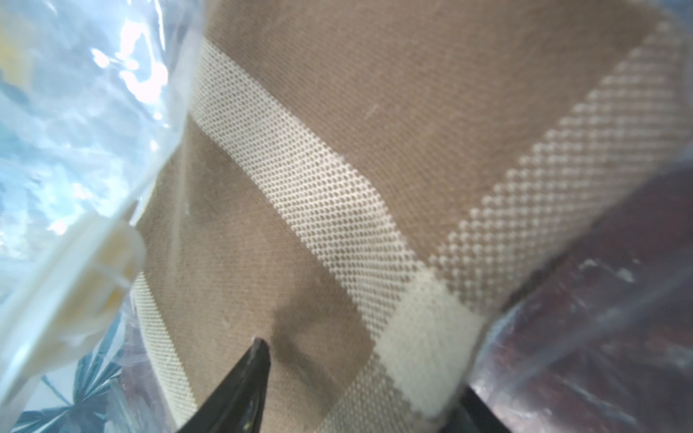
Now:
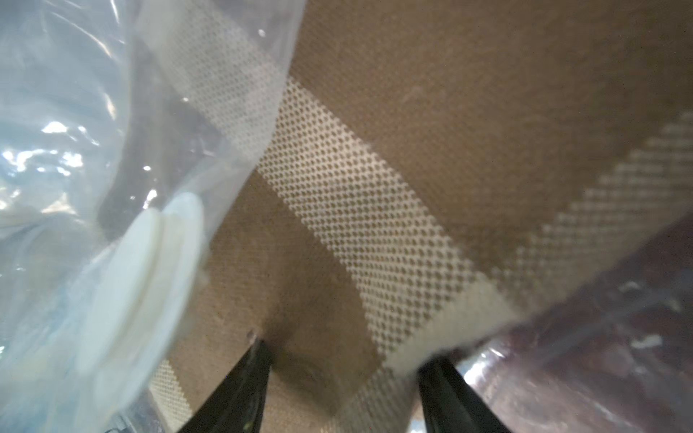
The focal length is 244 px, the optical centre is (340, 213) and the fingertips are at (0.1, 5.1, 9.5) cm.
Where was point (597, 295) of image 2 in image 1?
[560, 277]
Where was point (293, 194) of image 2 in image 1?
[286, 205]
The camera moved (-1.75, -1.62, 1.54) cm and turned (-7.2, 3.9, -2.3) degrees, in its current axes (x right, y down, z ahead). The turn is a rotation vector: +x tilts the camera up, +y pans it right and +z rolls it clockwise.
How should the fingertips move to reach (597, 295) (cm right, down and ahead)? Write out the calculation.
Same point in image 1: (560, 277)
Lens distortion: small
Corrected for the turn = (560, 277) rotated by (7.2, -3.9, 2.3) degrees = (525, 250)
Disparity in x = 525 - 597 = -72 px
Pixels from centre = 525 - 340 = 185 px
Depth = (focal length × move right - pixels from centre × move ahead) / disparity = (244 × (-1.75) - 185 × 1.54) / (-72) = (-427 - 284.9) / (-72) = -711.9 / (-72) = 9.9 cm
Right of the camera ≈ 10.5 cm
Down from the camera ≈ 3.1 cm
From the fingertips = (right, down, depth) - fingertips = (10.5, 3.1, 9.9) - (0.1, 5.1, 9.5) = (10.4, -2.0, 0.4) cm
Between the fingers? no
